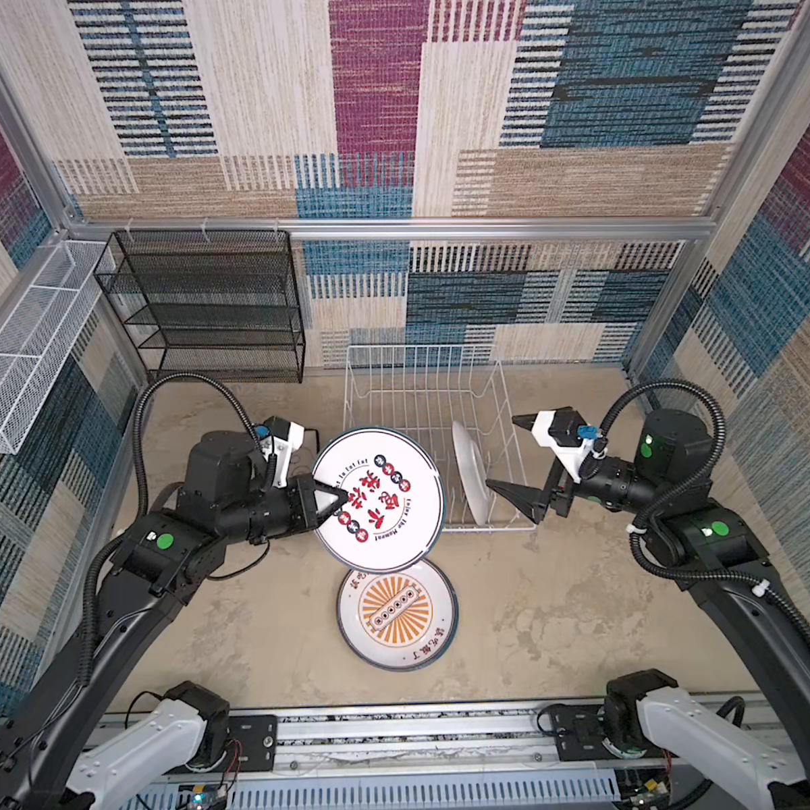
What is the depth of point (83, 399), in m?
1.02
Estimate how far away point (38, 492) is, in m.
0.87
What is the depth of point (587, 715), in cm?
76.2
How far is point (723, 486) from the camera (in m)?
0.97
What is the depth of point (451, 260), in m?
1.05
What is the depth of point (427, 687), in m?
0.80
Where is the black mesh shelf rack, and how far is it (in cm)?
(198, 306), 111.7 cm
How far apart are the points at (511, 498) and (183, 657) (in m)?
0.59
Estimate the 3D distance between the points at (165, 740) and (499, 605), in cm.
54.4
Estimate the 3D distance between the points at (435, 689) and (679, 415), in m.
0.55
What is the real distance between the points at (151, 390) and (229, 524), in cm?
18.1
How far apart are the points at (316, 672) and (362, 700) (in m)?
0.08
